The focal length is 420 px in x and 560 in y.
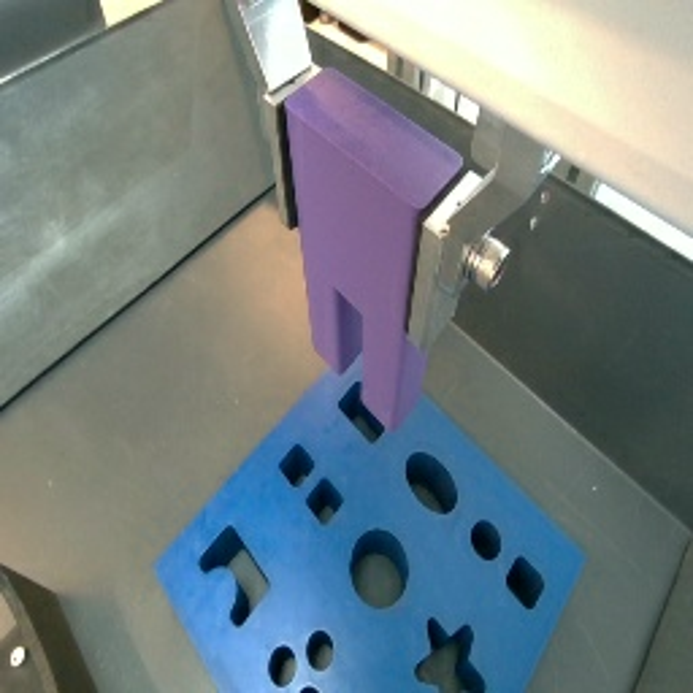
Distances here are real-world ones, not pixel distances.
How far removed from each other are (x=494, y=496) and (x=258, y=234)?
37.0cm

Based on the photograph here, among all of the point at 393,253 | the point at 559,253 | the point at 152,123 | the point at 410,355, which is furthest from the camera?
the point at 152,123

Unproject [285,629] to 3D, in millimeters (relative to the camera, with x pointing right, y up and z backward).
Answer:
(-37, -149, -294)

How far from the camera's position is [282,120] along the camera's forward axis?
0.132 m

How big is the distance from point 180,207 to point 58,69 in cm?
16.2

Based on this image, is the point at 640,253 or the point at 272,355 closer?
the point at 640,253

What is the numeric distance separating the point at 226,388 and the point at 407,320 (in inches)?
13.47

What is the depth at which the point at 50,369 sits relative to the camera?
0.460 metres

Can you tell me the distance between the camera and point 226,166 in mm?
564

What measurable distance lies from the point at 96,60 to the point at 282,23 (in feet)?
1.544

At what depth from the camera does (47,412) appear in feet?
1.425

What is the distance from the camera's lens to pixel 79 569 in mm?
362

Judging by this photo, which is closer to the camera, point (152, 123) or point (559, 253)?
point (559, 253)

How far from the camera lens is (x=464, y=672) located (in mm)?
296

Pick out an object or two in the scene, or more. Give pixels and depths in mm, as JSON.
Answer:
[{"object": "block", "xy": [353, 272], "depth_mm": 140}, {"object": "grip", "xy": [369, 231], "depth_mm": 124}]

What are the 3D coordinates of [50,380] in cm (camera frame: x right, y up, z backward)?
(-31.2, -2.8, -45.3)

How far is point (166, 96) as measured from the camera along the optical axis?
524 millimetres

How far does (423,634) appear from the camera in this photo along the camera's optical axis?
291 mm
